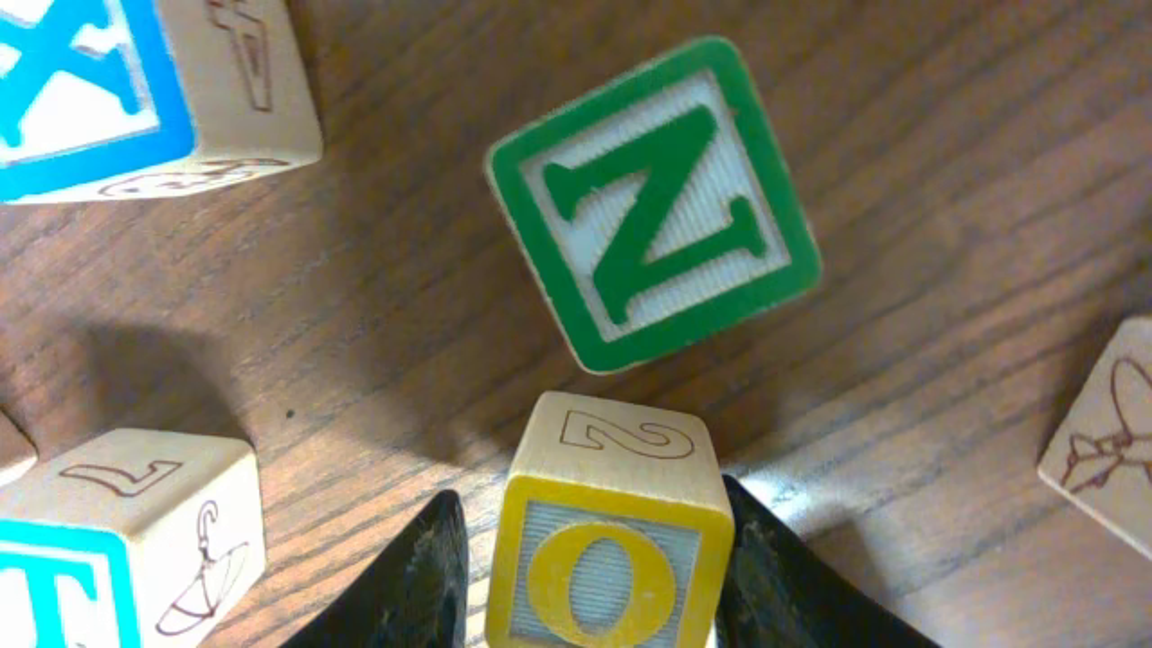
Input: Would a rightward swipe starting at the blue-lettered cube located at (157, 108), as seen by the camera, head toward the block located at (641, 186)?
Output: yes
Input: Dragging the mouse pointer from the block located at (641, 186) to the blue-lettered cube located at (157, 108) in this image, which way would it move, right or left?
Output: left
